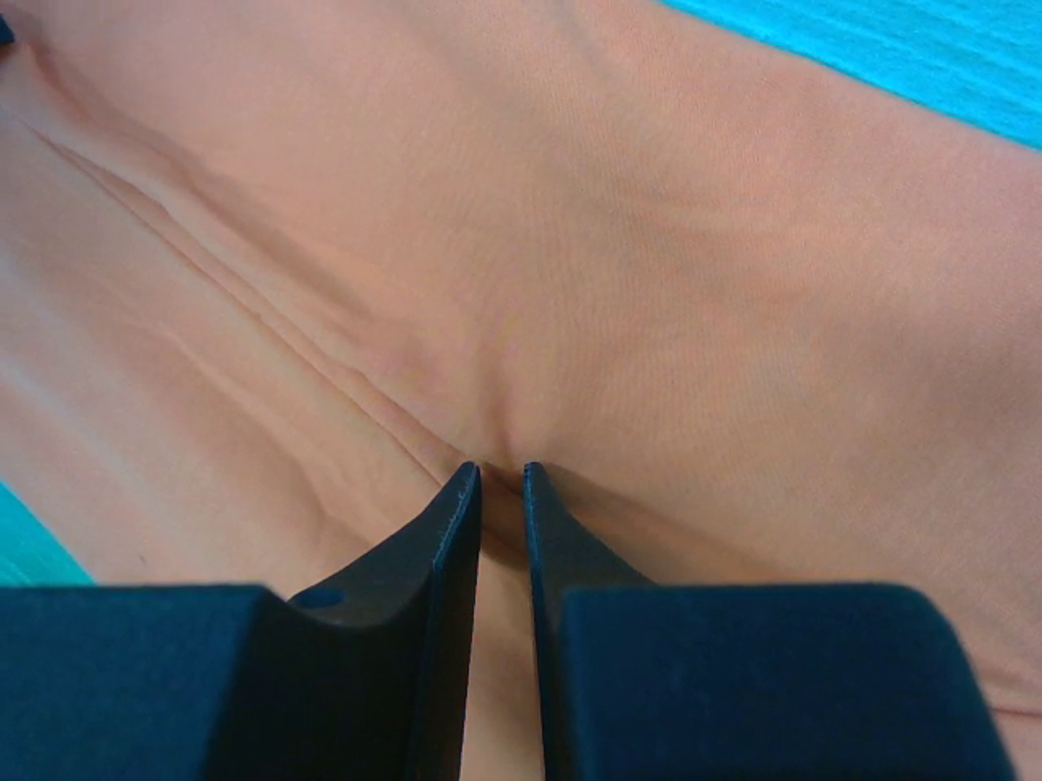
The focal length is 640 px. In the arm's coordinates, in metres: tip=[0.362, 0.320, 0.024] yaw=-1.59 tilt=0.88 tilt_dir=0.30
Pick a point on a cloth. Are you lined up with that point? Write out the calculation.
Cloth: pixel (337, 251)
Spot straight below the gripper: (500, 477)
Error right in the image ~ -0.042 m
Error up in the image ~ 0.055 m
Image right, in the arm's axes = (cos(yaw), sin(yaw)) = (cos(-1.59), sin(-1.59)) = (-0.019, -1.000)
Image up, in the arm's axes = (-sin(yaw), cos(yaw)) = (1.000, -0.019)
Move = error right * image right + error up * image up = -0.042 * (-0.019, -1.000) + 0.055 * (1.000, -0.019) = (0.056, 0.041) m
New position = tip + move = (0.362, 0.320) + (0.056, 0.041) = (0.418, 0.361) m
Distance to move = sqrt(0.056**2 + 0.041**2) = 0.069 m
Lined up (within 0.02 m)? 0.069 >= 0.02, so no
